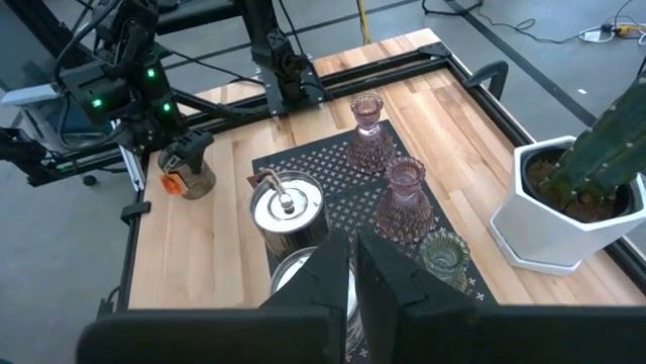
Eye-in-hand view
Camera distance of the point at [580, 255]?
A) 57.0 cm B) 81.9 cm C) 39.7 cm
C
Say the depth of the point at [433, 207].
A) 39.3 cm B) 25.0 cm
A
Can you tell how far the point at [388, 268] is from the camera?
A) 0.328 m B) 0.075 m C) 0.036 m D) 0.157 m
B
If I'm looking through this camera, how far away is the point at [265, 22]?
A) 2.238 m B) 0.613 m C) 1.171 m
B
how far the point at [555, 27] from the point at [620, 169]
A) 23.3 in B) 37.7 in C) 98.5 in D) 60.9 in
C
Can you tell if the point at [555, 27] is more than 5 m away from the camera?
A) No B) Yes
A
